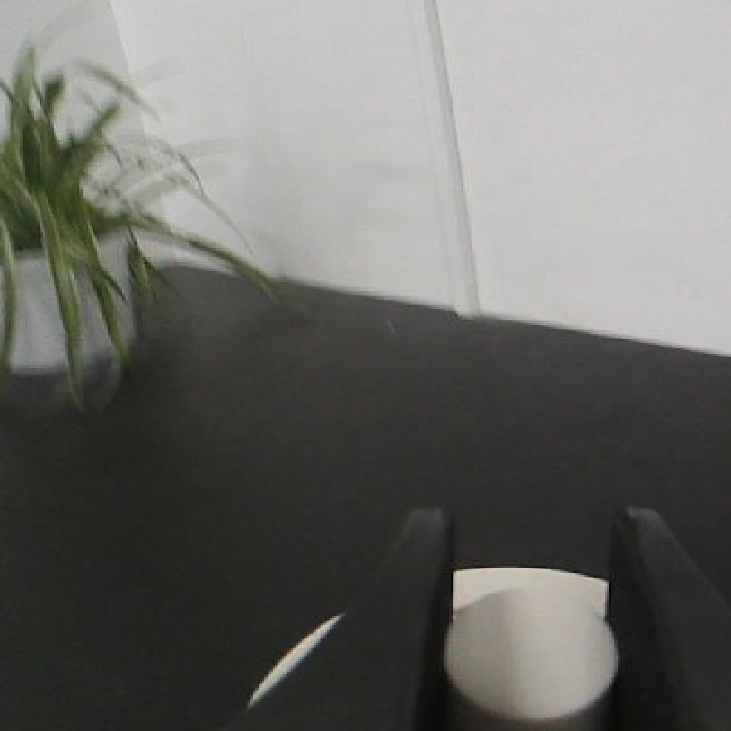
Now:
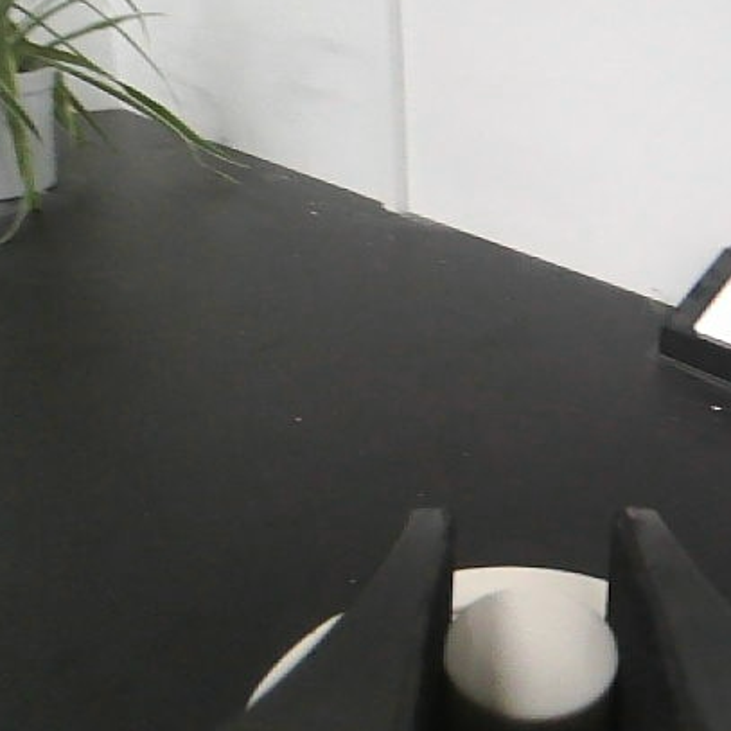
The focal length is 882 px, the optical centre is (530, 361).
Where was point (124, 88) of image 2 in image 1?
[188, 242]
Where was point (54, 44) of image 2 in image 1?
[123, 210]
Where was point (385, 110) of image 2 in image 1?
[448, 221]
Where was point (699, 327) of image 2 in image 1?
out of view
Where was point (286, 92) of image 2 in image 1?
[345, 221]
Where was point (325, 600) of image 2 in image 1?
hidden
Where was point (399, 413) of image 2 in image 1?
[542, 507]
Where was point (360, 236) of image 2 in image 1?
[443, 344]
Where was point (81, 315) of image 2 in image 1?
[201, 457]
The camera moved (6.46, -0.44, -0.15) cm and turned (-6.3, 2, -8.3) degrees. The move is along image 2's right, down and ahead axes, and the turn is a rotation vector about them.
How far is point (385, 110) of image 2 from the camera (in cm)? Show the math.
In image 1: (448, 221)
Lens distortion: small
Without the rotation = (448, 221) rotated by (6.3, -2, 8.3) degrees = (443, 106)
Disparity in x = 443 - 385 = 58 px
Pixels from centre = 443 - 530 = -87 px
Depth = (focal length * move right - pixels from centre * move ahead) / disparity = (882 * 6.46 - (-87) * (-0.15)) / 58 = (5697.72 - 13.05) / 58 = 5684.67 / 58 = 98.0 cm
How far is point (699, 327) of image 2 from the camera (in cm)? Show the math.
In image 1: out of view, so can't triangulate
Depth: about 64.6 cm
